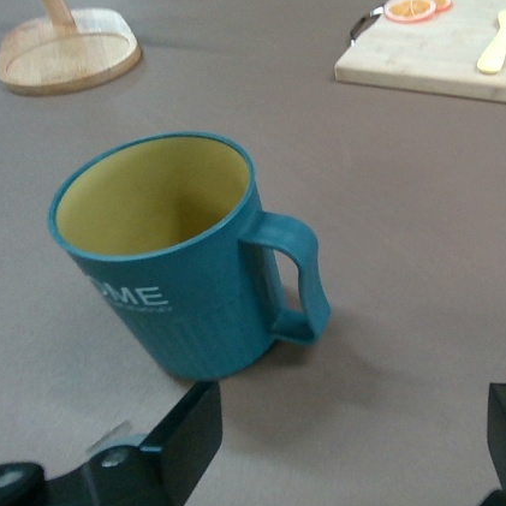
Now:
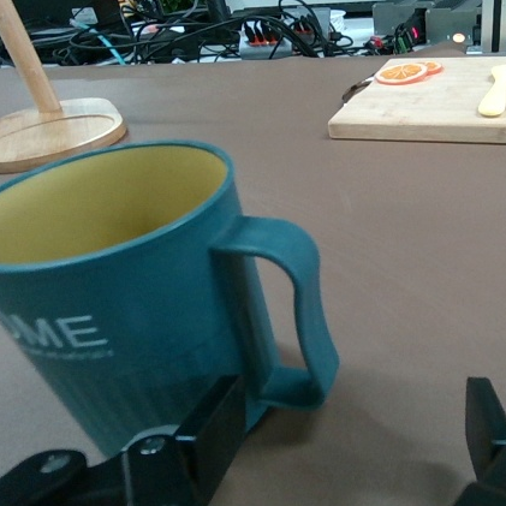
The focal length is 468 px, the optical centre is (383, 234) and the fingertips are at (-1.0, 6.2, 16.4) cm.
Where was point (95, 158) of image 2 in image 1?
[142, 143]
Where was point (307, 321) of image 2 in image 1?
[306, 291]
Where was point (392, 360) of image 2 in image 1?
[373, 307]
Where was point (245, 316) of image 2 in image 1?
[262, 279]
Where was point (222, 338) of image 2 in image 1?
[245, 296]
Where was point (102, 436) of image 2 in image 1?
[162, 358]
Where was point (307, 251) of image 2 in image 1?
[308, 244]
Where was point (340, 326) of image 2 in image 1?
[333, 275]
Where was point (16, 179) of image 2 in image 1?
[83, 165]
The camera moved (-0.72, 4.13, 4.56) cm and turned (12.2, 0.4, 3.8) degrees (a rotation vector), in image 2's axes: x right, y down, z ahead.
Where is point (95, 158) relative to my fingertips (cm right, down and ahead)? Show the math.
Same point in image 1: (142, 143)
Lens distortion: small
Corrected for the turn = (142, 143) rotated by (-12.2, -0.4, -3.8) degrees = (139, 260)
Shift in y = 260 - 158 = 102 px
Pixels from centre = 260 - 234 = 26 px
Depth = (focal length · move down - pixels from centre · move ahead) / shift = (468 · 4.13 - 26 · 4.56) / 102 = (1932.84 - 118.56) / 102 = 1814.28 / 102 = 17.8 cm
Right of the camera = (x - centre x) · depth / focal length = (95 - 383) · 17.8 / 468 = -11.0 cm
Down from the camera = (y - centre y) · depth / focal length = (158 - 234) · 17.8 / 468 = -2.9 cm
From the fingertips = (right, down, depth) - fingertips = (-11.0, -2.9, 17.8) - (-1.0, 6.2, 16.4) = (-10.0, -9.1, 1.4) cm
Would the fingertips close on that exact spot? no
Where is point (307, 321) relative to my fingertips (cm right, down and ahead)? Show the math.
Same point in image 1: (306, 291)
Lens distortion: small
Corrected for the turn = (306, 291) rotated by (-12.2, -0.4, -3.8) degrees = (306, 402)
Shift in y = 402 - 321 = 81 px
Pixels from centre = 402 - 234 = 168 px
Depth = (focal length · move down - pixels from centre · move ahead) / shift = (468 · 4.13 - 168 · 4.56) / 81 = (1932.84 - 766.08) / 81 = 1166.76 / 81 = 14.4 cm
Right of the camera = (x - centre x) · depth / focal length = (307 - 383) · 14.4 / 468 = -2.3 cm
Down from the camera = (y - centre y) · depth / focal length = (321 - 234) · 14.4 / 468 = 2.7 cm
From the fingertips = (right, down, depth) - fingertips = (-2.3, 2.7, 14.4) - (-1.0, 6.2, 16.4) = (-1.3, -3.5, -2.0) cm
Would the fingertips close on that exact spot? no
